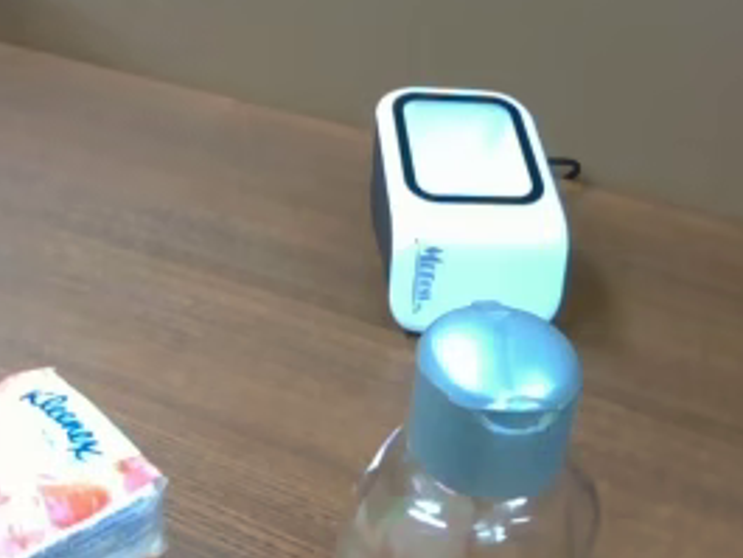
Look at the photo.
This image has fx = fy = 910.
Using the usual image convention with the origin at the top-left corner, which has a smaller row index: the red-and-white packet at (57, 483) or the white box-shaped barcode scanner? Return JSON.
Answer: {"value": "the white box-shaped barcode scanner"}
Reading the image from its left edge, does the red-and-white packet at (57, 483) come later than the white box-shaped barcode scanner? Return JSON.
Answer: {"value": "no"}
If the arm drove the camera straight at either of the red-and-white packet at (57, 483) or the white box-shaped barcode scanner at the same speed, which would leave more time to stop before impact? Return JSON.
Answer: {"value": "the white box-shaped barcode scanner"}
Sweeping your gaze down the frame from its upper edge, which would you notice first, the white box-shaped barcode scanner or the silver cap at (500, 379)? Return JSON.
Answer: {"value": "the white box-shaped barcode scanner"}
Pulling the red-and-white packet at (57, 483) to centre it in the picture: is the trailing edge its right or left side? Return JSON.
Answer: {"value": "left"}
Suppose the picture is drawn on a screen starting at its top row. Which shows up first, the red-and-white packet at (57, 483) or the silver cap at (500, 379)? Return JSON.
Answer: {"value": "the silver cap"}
